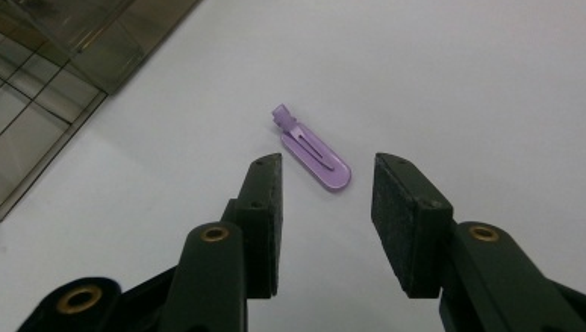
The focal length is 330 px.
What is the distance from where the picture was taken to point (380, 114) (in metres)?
0.177

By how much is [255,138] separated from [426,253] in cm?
12.5

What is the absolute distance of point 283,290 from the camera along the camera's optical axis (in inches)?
5.88

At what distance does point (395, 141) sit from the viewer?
0.556 ft

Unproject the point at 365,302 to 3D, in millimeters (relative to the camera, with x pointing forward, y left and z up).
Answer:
(142, -32, -59)

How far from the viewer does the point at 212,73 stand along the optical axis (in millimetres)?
205

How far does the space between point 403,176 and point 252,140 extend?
11.1 cm

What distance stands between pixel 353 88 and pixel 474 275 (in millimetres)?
142

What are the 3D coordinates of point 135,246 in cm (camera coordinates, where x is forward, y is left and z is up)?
(16.9, 8.0, -4.1)

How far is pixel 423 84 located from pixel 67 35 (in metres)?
0.189

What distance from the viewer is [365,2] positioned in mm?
210

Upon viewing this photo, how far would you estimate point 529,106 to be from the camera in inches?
6.53

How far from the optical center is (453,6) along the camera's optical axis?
7.80 inches

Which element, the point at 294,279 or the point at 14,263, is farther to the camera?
the point at 14,263

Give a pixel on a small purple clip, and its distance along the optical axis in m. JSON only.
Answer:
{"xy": [312, 150], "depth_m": 0.170}

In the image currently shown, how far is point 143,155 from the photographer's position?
0.189 m

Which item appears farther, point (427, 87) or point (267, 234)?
point (427, 87)

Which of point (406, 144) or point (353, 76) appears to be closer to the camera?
point (406, 144)
